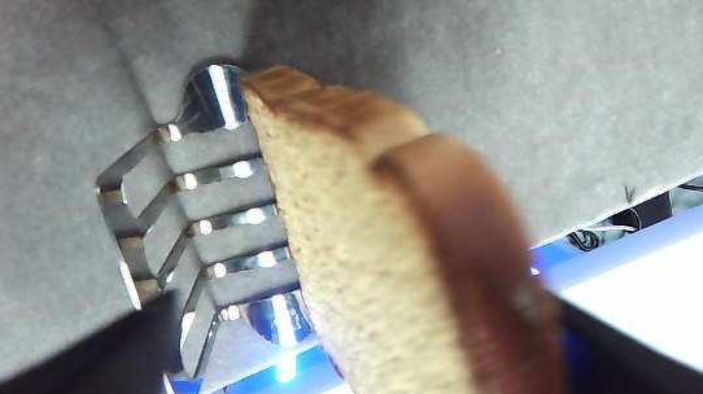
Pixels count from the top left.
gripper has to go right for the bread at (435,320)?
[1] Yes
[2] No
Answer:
[1] Yes
